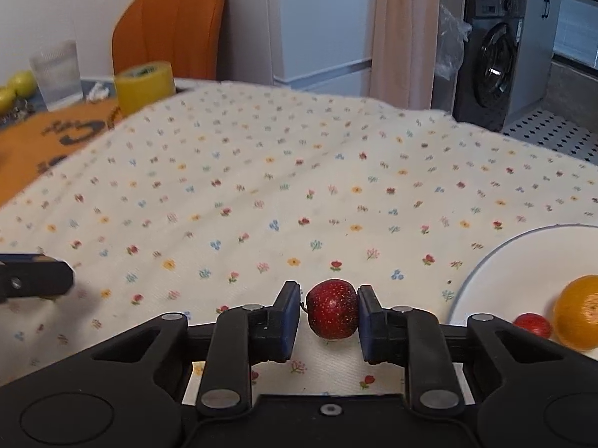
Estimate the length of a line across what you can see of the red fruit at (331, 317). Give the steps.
True size ≈ 2.5 cm
Edge pixels: (331, 279), (332, 340)
Size in pixels = √((332 - 331)² + (340 - 279)²) = 61 px
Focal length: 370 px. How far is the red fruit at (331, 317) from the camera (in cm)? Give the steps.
Depth = focal length × true size / size in pixels = 370 × 2.5 / 61 = 15.2 cm
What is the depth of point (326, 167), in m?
0.30
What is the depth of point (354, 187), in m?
0.29
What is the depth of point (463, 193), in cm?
28.4
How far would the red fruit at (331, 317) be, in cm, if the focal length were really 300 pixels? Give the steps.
Depth = focal length × true size / size in pixels = 300 × 2.5 / 61 = 12.3 cm
